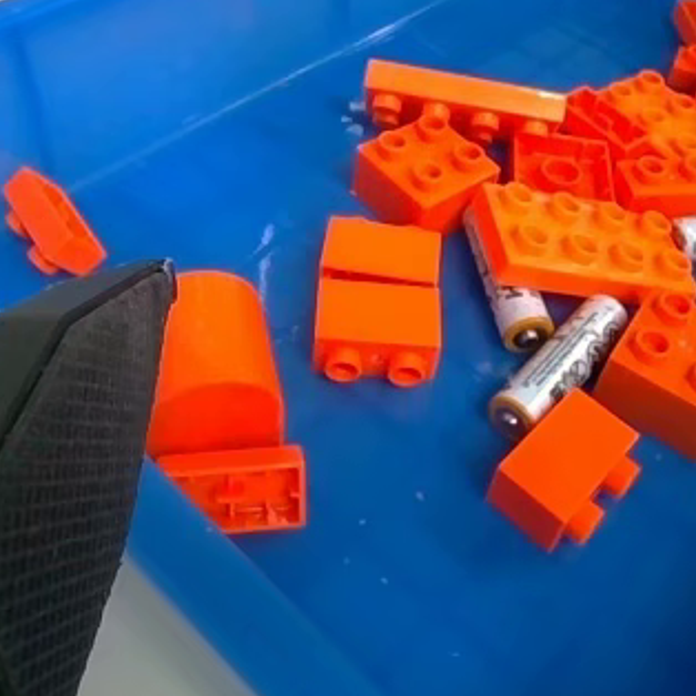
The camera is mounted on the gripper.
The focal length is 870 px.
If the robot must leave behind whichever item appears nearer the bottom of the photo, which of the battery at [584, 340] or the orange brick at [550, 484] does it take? The battery.
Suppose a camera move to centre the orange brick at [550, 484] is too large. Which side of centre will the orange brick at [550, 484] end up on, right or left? Left.
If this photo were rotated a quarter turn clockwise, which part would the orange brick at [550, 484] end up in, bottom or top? Bottom.
